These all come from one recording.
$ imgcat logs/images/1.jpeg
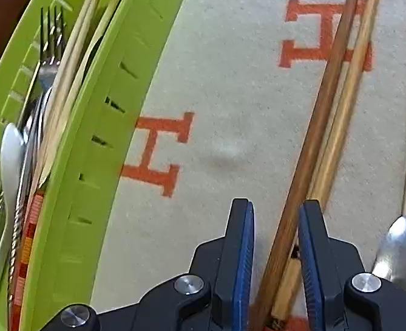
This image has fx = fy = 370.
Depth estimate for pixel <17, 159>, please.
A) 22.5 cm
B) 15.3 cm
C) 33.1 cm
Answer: A)
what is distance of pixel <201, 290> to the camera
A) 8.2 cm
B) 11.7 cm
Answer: A)
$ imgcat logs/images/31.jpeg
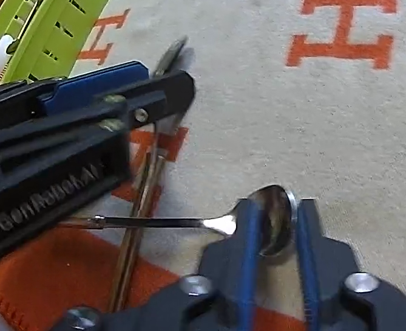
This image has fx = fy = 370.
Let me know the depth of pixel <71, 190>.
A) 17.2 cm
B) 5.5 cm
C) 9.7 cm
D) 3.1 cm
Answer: C)
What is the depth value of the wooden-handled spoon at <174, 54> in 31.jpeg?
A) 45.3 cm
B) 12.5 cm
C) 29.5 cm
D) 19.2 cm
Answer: D)
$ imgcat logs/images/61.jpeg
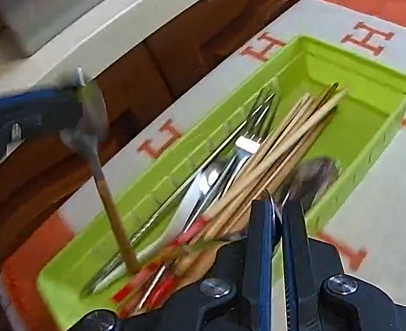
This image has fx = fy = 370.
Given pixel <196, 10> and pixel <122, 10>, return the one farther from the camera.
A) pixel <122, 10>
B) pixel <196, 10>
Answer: B)
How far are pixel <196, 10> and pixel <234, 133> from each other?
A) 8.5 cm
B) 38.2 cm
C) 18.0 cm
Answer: C)
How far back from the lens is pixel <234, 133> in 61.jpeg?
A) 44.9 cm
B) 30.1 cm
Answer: B)
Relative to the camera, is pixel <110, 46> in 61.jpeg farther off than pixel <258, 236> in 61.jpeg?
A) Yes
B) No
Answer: A)
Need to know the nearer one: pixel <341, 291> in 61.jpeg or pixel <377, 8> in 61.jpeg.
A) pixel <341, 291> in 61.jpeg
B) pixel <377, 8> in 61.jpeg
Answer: A)
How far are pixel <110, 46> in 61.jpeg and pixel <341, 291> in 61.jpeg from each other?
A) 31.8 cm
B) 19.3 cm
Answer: A)
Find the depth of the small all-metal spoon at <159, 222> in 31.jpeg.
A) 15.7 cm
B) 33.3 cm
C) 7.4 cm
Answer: A)
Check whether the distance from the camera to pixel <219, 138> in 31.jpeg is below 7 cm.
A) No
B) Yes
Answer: A)
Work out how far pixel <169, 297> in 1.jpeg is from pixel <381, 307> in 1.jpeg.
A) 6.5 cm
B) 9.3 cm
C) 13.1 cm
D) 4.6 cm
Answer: D)
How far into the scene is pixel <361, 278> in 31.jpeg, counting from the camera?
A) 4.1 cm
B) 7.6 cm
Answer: B)
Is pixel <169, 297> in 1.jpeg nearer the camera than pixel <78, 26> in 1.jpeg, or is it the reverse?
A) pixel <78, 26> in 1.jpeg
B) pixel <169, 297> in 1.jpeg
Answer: B)
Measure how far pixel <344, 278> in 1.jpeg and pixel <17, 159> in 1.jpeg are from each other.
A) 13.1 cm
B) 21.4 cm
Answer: B)
